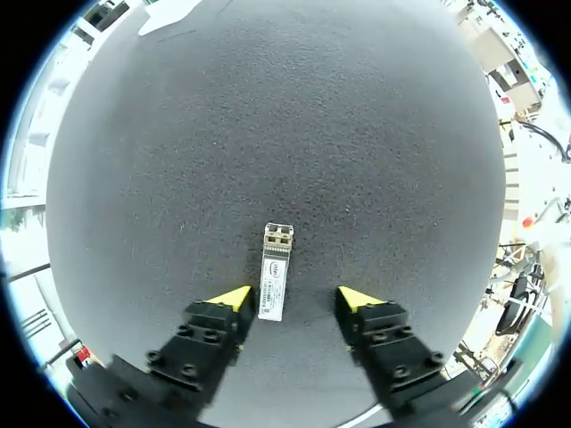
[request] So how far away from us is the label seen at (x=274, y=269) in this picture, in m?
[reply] The distance between the lens and the label seen at (x=274, y=269) is 0.091 m.
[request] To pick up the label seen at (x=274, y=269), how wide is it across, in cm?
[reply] For the label seen at (x=274, y=269), the width is 1.2 cm.
